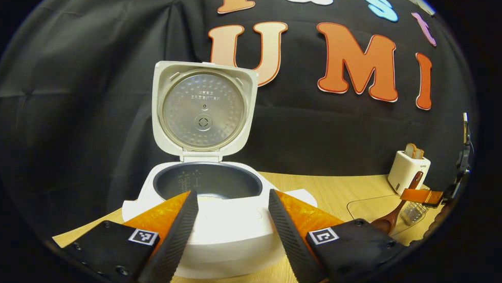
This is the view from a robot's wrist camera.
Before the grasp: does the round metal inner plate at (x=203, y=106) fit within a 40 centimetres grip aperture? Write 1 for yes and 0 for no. 1
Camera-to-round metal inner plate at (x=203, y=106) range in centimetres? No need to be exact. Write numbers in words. Thirty-six centimetres.
